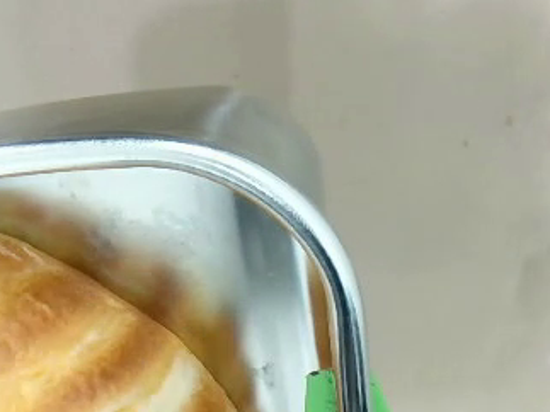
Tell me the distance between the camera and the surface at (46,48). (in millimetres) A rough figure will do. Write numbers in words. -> three hundred forty-four millimetres
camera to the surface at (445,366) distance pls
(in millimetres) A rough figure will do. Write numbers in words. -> three hundred seventy millimetres
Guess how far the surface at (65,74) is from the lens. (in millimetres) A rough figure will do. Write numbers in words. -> three hundred forty-eight millimetres
